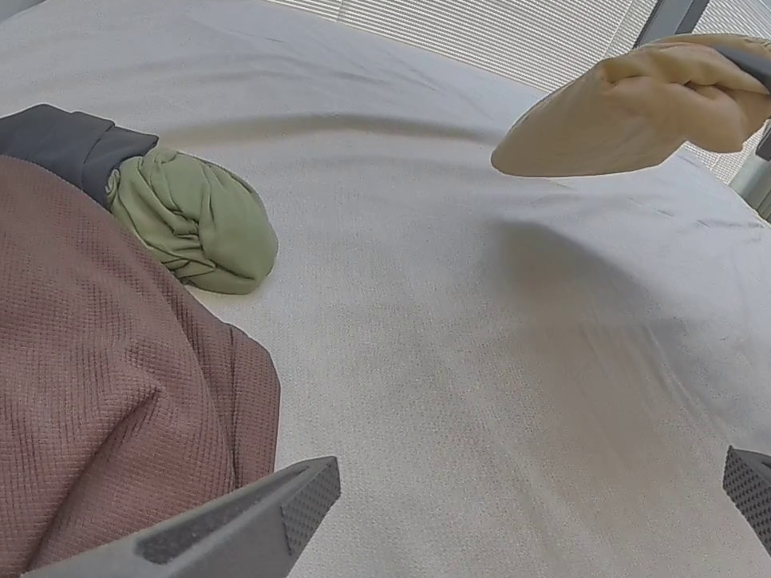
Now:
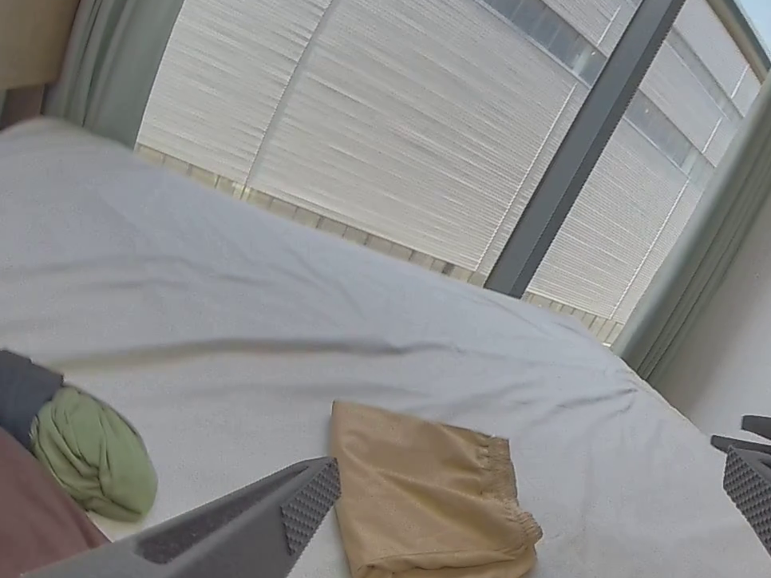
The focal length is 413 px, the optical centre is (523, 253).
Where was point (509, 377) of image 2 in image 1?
[644, 188]
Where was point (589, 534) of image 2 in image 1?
[753, 343]
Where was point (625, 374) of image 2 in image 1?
[748, 211]
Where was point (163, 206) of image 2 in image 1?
[259, 23]
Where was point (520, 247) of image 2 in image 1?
hidden
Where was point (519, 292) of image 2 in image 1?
hidden
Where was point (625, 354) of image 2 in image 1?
[739, 199]
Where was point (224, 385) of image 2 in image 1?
[352, 159]
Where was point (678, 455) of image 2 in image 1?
out of view
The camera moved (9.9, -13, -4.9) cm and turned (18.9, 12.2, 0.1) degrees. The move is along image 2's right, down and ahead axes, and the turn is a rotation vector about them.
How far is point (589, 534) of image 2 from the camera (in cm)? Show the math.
Match in image 1: (753, 343)
Lens distortion: too large to triangulate
Depth ≈ 52.6 cm
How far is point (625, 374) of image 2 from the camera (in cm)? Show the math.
Match in image 1: (748, 211)
Lens distortion: too large to triangulate
Depth ≈ 141.7 cm
